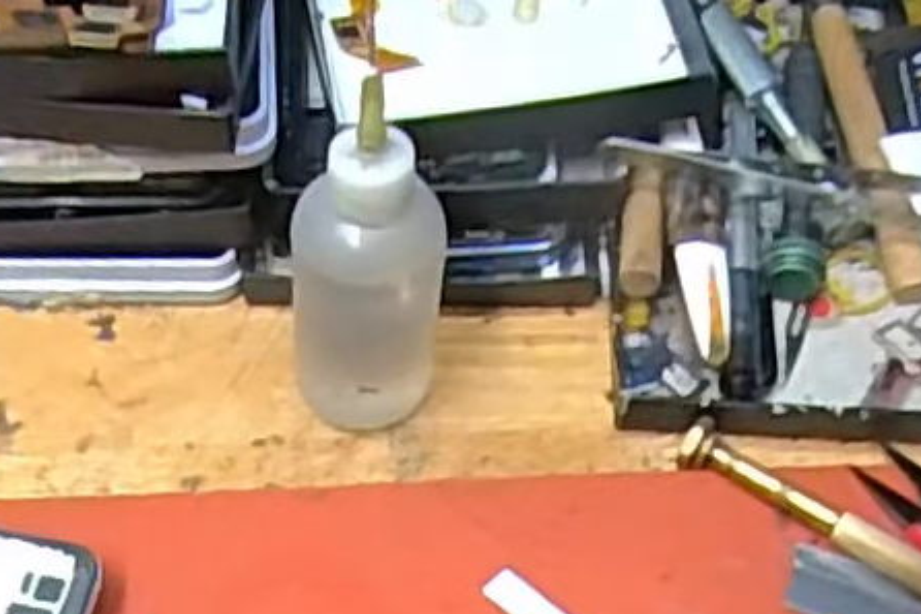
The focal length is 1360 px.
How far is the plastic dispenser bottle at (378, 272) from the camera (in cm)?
32.0
